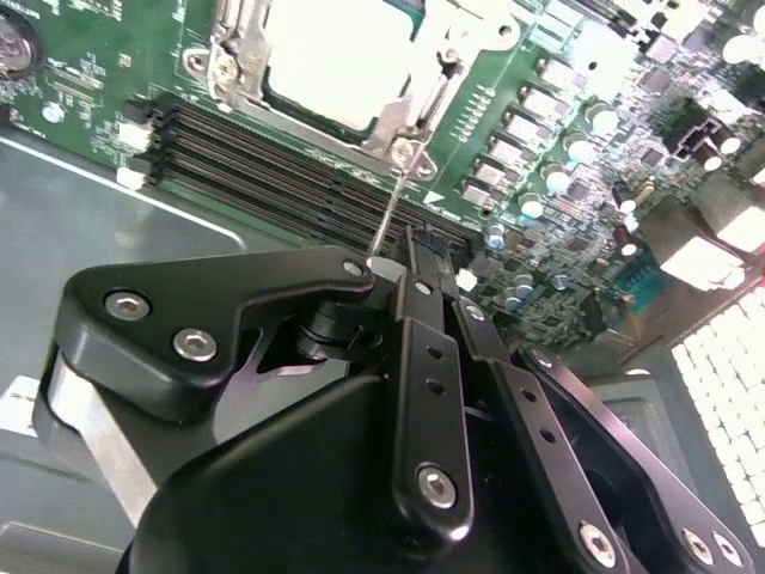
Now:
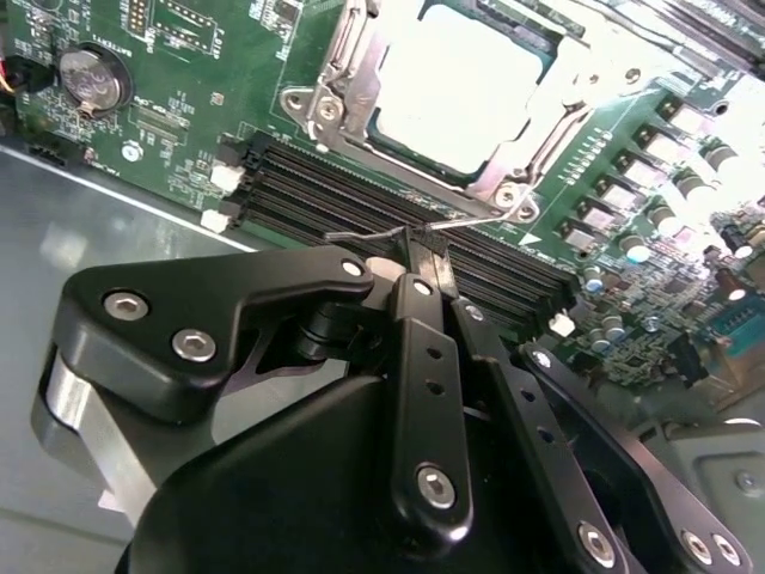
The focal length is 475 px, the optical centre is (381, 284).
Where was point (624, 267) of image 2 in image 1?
[527, 225]
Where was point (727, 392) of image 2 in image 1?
[627, 346]
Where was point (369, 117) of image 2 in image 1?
[262, 76]
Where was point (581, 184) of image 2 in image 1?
[474, 142]
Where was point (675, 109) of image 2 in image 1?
[546, 64]
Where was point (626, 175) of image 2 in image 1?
[510, 130]
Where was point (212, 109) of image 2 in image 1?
[121, 71]
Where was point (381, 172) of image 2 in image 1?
[285, 132]
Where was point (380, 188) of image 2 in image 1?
[286, 147]
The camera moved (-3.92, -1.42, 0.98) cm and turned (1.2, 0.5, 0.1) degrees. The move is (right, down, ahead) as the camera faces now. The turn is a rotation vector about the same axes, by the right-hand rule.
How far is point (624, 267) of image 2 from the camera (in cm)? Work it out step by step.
In image 1: (527, 225)
Lens distortion: small
With the camera's turn undone = (527, 225) rotated by (-1.2, -0.5, -0.1) degrees = (522, 235)
Shift in x = 522 - 624 = -102 px
Pixels from centre = 522 - 381 = 141 px
Depth = (focal length * move right - pixels from centre * move ahead) / shift = (475 * (-3.92) - 141 * 0.98) / (-102) = (-1862 - 138.18) / (-102) = -2000.18 / (-102) = 19.6 cm
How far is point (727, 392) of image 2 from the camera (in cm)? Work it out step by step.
In image 1: (627, 346)
Lens distortion: small
With the camera's turn undone = (627, 346) rotated by (-1.2, -0.5, -0.1) degrees = (623, 355)
Shift in x = 623 - 727 = -104 px
Pixels from centre = 623 - 381 = 242 px
Depth = (focal length * move right - pixels from centre * move ahead) / shift = (475 * (-3.92) - 242 * 0.98) / (-104) = (-1862 - 237.16) / (-104) = -2099.16 / (-104) = 20.2 cm
